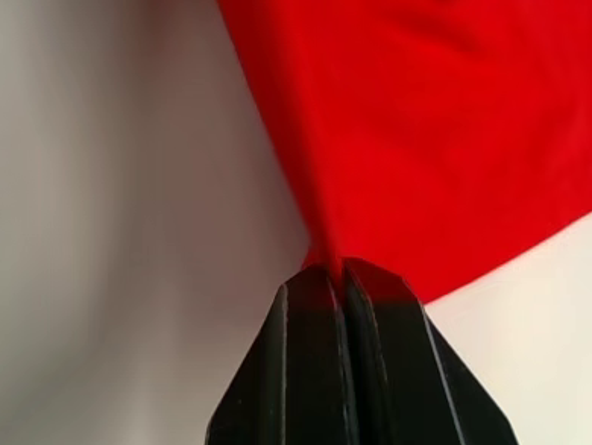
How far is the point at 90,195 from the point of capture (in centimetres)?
10.8

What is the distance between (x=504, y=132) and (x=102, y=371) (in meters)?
0.140

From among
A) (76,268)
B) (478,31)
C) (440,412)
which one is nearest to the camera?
(440,412)

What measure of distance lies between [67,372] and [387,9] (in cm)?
12.8

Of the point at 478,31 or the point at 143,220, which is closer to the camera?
the point at 143,220

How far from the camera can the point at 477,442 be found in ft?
0.198

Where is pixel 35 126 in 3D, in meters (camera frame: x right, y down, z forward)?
(-0.046, -0.017, 0.107)

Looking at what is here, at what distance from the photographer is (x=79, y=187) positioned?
0.108m

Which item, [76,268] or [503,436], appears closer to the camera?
[503,436]

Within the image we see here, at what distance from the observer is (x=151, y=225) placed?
0.366ft

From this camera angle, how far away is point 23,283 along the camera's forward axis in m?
0.098

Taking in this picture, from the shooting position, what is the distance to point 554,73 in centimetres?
21.0

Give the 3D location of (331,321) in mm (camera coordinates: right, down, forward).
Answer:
(4, 12, 74)

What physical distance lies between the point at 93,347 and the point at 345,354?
51mm

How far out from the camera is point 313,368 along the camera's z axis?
6.7 centimetres

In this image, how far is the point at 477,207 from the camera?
0.168 m

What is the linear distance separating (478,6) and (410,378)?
0.522ft

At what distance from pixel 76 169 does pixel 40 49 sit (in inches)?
0.96

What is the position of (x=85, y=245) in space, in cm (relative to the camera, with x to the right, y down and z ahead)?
(-3.7, 0.4, 10.5)

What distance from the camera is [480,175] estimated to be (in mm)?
173

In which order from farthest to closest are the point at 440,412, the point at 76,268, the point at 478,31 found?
the point at 478,31 > the point at 76,268 > the point at 440,412

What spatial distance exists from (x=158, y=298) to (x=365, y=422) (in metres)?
0.055

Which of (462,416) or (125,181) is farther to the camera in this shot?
(125,181)
